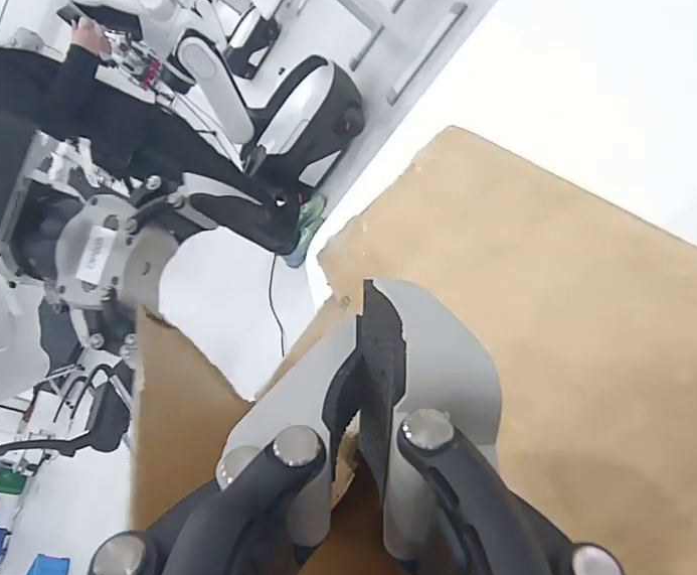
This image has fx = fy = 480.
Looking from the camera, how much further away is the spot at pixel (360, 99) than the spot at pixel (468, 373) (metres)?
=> 2.14
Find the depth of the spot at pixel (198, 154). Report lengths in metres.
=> 1.85
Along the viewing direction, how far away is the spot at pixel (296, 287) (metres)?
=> 2.16
